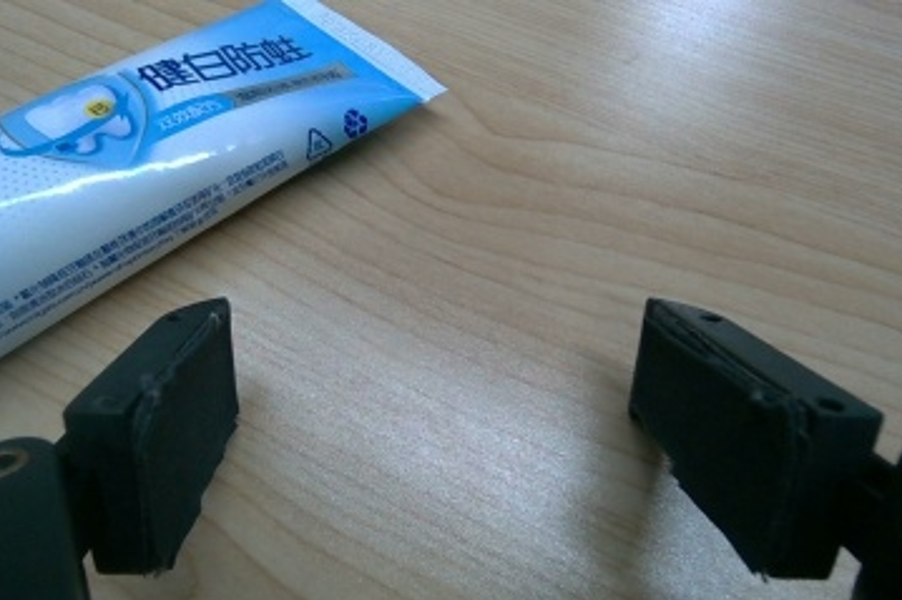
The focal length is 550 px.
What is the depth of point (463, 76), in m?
0.15
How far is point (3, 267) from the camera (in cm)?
9.3
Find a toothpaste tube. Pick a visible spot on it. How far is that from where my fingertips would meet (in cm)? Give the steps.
Where the fingertips would meet: at (429, 332), depth: about 11.2 cm
Toothpaste tube: at (11, 219), depth: about 9.4 cm
Forward = object depth - fingertip depth = 9.4 - 11.2 = -1.8 cm
Right of the fingertips: about -7.4 cm
Down from the fingertips: about -2.1 cm
Straight-line distance = sqrt(forward^2 + right^2 + down^2) = sqrt((-1.8)^2 + (-7.4)^2 + (-2.1)^2) = 7.9 cm
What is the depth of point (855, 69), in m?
0.15
